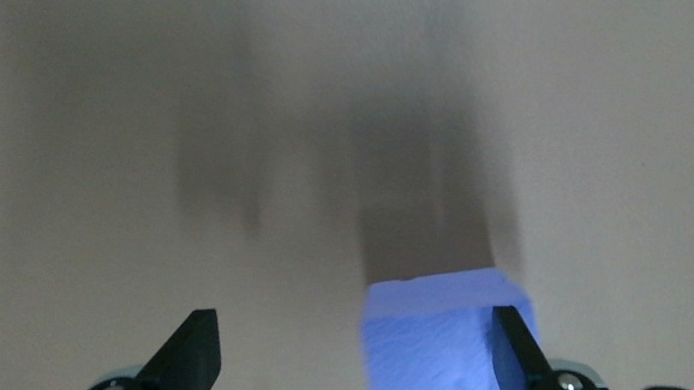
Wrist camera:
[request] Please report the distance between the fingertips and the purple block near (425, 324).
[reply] The distance from the fingertips to the purple block near (425, 324) is 2.5 centimeters.
